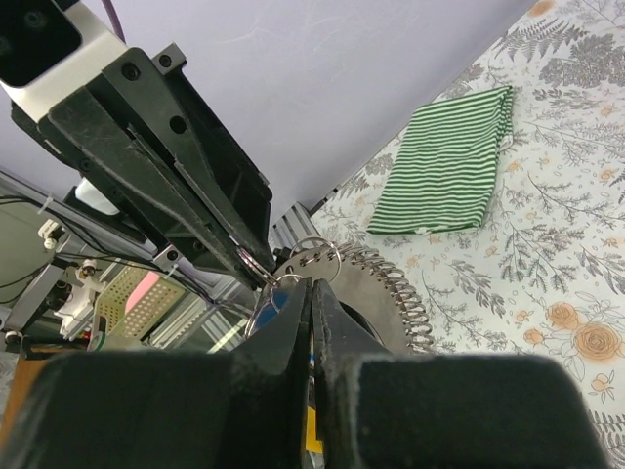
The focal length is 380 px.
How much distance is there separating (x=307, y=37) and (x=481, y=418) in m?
0.743

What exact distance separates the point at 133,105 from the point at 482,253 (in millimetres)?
470

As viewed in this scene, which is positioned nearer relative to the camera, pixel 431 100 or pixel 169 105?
pixel 169 105

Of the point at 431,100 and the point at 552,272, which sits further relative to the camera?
the point at 431,100

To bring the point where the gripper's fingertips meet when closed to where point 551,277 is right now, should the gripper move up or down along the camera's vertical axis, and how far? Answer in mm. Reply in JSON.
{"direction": "down", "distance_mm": 27}

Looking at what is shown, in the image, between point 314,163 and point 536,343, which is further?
point 314,163

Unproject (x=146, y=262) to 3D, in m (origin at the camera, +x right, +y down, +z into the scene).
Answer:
(-0.348, 0.048, 0.785)

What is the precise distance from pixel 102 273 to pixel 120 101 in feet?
4.280

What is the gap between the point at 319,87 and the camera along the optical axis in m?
0.730

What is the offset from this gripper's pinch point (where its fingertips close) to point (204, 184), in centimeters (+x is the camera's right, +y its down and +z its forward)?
(-4.6, -4.2, 1.1)

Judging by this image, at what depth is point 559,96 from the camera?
1.862 ft

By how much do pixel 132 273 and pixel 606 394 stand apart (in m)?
1.111

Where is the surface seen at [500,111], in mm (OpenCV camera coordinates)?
(290, -200, 596)

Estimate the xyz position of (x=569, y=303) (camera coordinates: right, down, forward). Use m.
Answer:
(0.281, 0.071, 0.419)

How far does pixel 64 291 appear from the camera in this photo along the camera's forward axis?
1.263 metres

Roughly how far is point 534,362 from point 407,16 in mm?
813

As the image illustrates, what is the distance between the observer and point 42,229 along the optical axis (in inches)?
66.78

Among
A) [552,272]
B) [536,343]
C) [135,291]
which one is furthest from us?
[135,291]

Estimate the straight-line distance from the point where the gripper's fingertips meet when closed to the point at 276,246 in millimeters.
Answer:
679

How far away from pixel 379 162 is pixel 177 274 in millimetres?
486

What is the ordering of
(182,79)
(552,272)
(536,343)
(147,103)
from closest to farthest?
1. (147,103)
2. (182,79)
3. (536,343)
4. (552,272)

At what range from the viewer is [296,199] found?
0.853 meters

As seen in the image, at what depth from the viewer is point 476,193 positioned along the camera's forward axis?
557mm

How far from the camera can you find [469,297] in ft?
1.626

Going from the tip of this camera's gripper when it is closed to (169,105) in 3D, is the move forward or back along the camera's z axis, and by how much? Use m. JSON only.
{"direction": "forward", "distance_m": 0.023}

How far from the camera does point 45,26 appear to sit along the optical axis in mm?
171

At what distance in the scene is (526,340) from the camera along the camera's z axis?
16.81 inches
